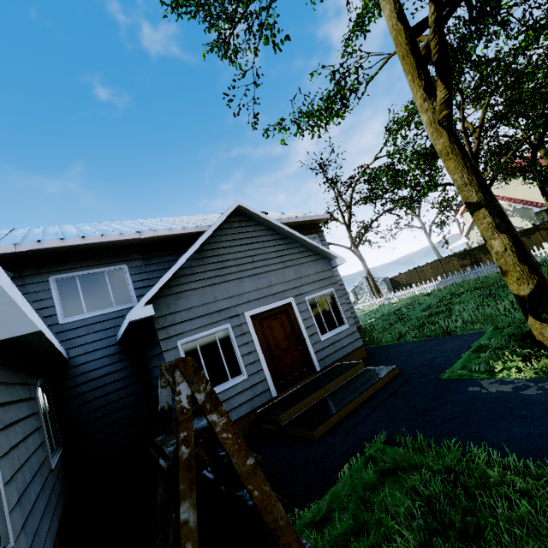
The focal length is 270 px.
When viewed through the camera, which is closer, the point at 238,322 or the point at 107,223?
the point at 238,322

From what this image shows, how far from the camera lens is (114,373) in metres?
7.80

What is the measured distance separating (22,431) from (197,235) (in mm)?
7519

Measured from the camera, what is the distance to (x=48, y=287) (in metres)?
7.64

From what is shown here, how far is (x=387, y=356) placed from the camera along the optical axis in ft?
27.5

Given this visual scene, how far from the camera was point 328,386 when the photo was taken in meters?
6.69

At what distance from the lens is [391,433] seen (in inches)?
167

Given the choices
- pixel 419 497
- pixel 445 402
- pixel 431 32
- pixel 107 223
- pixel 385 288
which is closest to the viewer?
pixel 419 497

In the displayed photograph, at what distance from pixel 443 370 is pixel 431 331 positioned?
151 inches

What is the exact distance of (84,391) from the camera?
732cm

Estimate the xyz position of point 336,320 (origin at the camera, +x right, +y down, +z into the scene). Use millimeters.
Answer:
(2018, 1517, 8906)

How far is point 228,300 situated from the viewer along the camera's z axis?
709 cm

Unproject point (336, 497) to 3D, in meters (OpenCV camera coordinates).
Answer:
(0.76, 2.74, 3.35)

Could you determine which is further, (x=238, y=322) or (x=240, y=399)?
(x=238, y=322)

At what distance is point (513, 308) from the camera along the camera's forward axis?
7758 millimetres

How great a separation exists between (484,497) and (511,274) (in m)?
4.42

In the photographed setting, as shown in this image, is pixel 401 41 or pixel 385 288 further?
pixel 385 288

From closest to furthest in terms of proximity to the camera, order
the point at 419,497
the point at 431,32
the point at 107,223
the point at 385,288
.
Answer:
the point at 419,497 → the point at 431,32 → the point at 107,223 → the point at 385,288

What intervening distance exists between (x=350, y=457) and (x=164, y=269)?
792cm

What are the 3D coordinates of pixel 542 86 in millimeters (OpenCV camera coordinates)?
(11052, -7703, 11281)

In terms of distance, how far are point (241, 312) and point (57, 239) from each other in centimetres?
568

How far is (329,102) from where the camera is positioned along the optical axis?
8461 mm

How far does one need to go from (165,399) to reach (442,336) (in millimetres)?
8777
